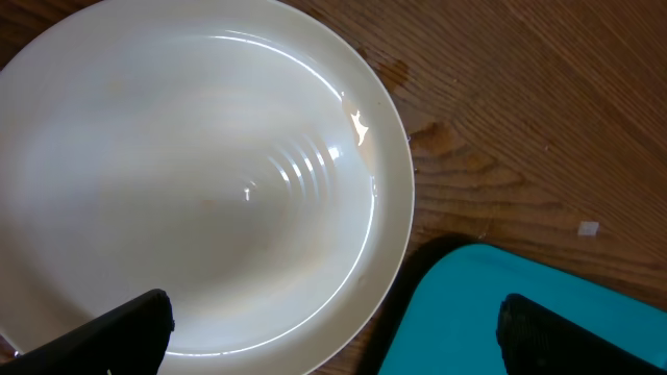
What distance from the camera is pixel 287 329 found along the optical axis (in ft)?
0.624

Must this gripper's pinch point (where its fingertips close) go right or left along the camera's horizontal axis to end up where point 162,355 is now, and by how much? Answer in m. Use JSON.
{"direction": "left", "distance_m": 0.046}

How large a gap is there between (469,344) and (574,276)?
11.6 centimetres

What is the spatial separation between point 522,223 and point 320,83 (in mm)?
195

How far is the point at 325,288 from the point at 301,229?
38 mm

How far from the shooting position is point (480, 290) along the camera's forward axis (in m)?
0.257

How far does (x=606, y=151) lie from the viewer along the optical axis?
0.286 meters

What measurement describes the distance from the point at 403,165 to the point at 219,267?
0.112m

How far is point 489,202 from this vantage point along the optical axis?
0.809 feet

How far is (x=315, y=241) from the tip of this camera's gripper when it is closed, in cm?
9.8

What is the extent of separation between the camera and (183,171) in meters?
0.163

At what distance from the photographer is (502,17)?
0.725 ft

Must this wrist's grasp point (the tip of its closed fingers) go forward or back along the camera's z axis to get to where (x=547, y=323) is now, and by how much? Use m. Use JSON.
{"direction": "back", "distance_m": 0.021}

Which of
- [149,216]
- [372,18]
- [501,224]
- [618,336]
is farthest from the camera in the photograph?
[618,336]

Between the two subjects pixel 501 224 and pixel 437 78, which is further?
pixel 501 224

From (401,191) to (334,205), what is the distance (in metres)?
0.039

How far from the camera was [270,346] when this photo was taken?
0.187 m

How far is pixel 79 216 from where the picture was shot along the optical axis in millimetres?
147

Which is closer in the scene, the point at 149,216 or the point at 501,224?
the point at 149,216

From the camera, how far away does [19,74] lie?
4.71 inches

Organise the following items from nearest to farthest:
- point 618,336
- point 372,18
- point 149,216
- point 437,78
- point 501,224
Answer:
point 149,216 → point 372,18 → point 437,78 → point 501,224 → point 618,336

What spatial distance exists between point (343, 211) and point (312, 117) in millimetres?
56

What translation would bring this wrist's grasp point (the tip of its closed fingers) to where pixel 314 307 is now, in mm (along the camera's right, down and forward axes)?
(-11, 35, 99)

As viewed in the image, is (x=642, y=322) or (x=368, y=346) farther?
(x=642, y=322)

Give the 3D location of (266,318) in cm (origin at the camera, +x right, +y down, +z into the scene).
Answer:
(-3.8, 7.2, 18.7)

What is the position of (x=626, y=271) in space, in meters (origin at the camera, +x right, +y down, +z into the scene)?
(0.290, 0.082, 0.333)

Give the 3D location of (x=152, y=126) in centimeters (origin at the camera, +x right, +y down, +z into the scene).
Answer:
(-8.4, -2.8, 15.4)
